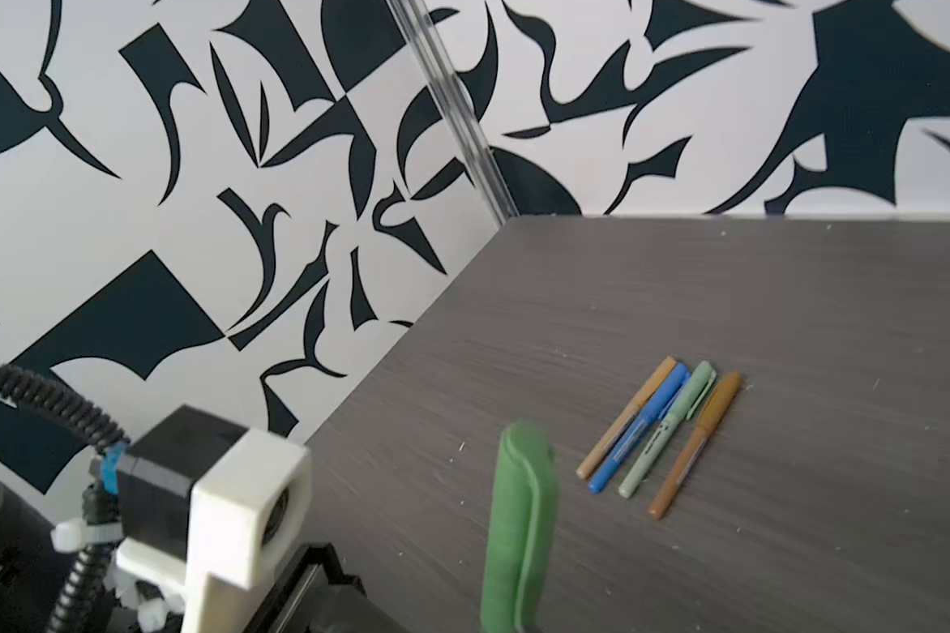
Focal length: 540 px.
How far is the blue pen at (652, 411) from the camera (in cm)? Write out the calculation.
True size ≈ 13.7 cm
Edge pixels: (591, 491), (686, 367)
Size in pixels = √((686 - 591)² + (491 - 367)²) = 156 px
Distance from the camera = focal length × true size / size in pixels = 540 × 13.7 / 156 = 47.4 cm
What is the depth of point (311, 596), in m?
0.202
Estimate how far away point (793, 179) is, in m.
0.579
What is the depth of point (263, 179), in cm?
72.0
